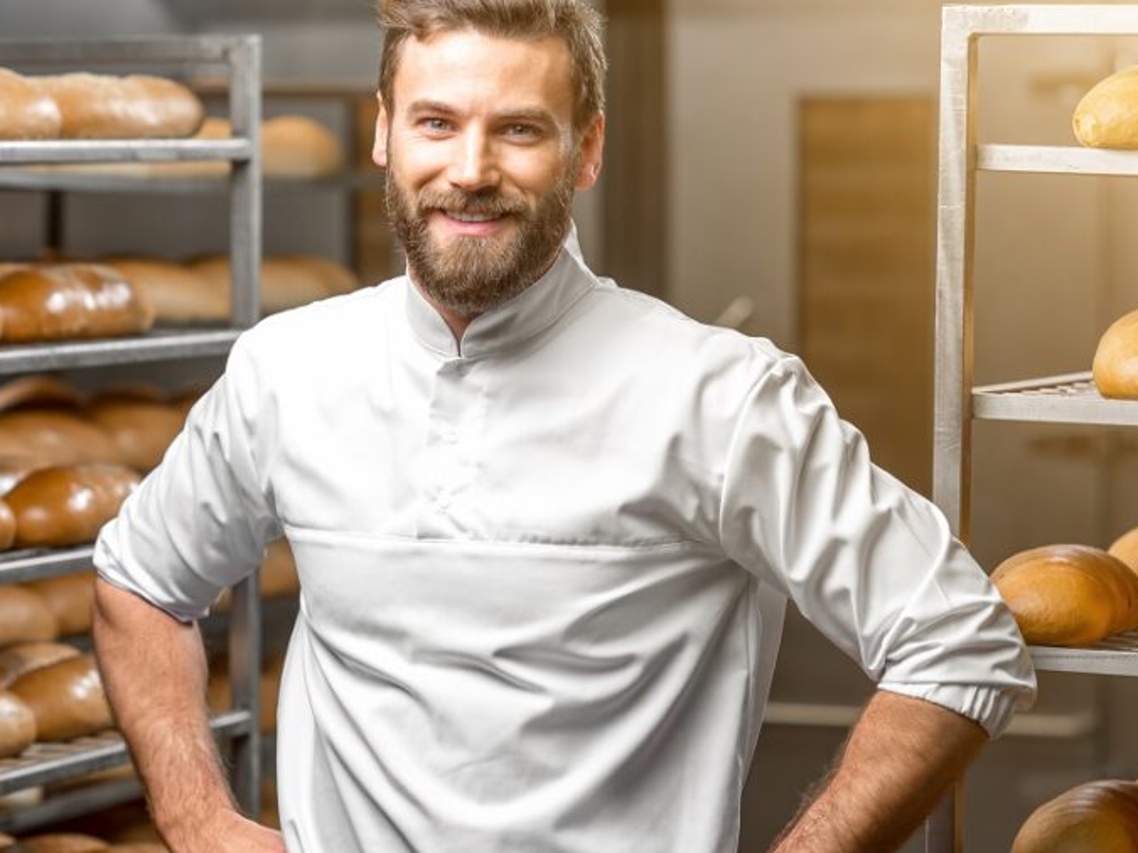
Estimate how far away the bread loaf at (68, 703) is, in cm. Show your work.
Endpoints: (9, 689), (95, 663)
Actual span ≈ 12.6 cm
Span in pixels = √((95 − 9)² + (689 − 663)²) = 90 px
Focal length ≈ 2320 px
Distance from the camera = focal length × actual span / span in pixels = 2320 × 12.6 / 90 = 324.8 cm
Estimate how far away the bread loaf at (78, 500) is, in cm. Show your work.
Endpoints: (3, 496), (137, 483)
Actual span ≈ 18.6 cm
Span in pixels = √((137 − 3)² + (496 − 483)²) = 135 px
Distance from the camera = focal length × actual span / span in pixels = 2320 × 18.6 / 135 = 319.6 cm
